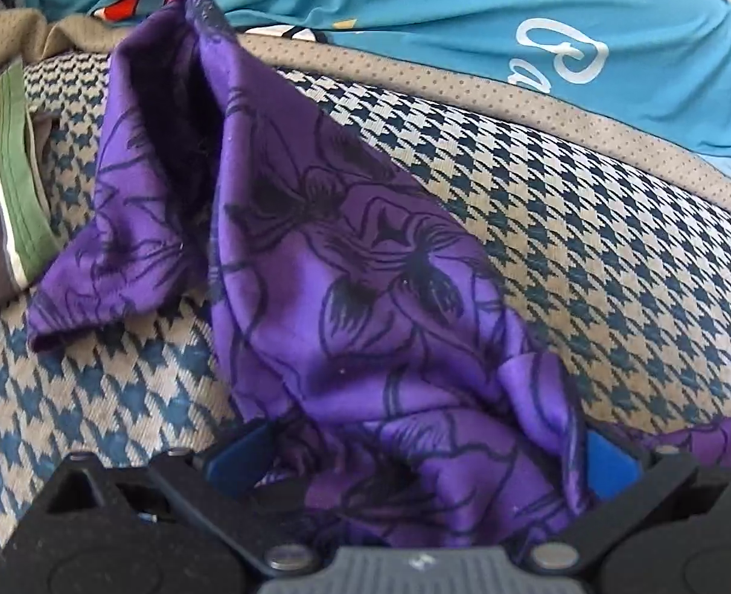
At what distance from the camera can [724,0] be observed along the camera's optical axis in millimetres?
241

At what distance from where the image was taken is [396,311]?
141 mm

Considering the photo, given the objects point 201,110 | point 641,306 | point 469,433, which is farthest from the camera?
point 641,306

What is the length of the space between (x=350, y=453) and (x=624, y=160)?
12.66 inches

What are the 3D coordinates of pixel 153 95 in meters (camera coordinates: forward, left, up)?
(0.169, 0.096, 0.089)

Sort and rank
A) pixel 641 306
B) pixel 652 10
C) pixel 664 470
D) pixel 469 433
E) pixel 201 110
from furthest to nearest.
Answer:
pixel 652 10 > pixel 641 306 > pixel 201 110 > pixel 469 433 > pixel 664 470

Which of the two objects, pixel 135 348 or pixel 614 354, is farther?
pixel 614 354

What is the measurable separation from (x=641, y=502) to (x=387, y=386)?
0.082 metres

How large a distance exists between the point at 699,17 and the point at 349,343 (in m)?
0.397

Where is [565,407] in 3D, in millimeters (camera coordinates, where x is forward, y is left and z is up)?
(126, -61, -34)

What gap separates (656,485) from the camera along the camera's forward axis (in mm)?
68

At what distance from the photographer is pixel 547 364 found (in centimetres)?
13.6

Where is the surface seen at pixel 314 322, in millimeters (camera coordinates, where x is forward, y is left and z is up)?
(135, 15, -8)

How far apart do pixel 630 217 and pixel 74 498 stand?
0.326 metres

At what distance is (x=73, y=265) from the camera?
16.5cm

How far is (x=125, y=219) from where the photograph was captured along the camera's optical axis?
0.161 meters

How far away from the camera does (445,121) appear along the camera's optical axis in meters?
0.297

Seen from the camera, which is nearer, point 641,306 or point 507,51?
point 641,306

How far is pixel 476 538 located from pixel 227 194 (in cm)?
13.1

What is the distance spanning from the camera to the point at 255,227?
5.58 inches

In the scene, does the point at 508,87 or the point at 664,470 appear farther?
the point at 508,87

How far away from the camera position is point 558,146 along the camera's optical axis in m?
0.305

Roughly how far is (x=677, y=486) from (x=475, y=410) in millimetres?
71
